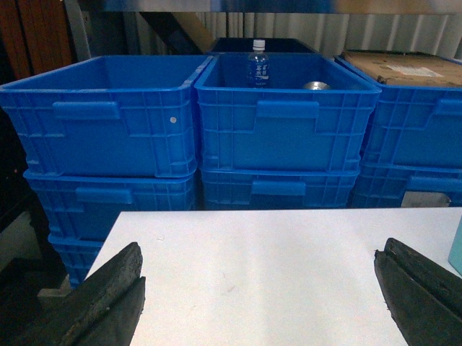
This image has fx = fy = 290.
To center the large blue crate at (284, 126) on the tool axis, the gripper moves 7.8 centimeters right and 11.1 centimeters down.
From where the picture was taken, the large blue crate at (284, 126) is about 51.5 centimeters away.
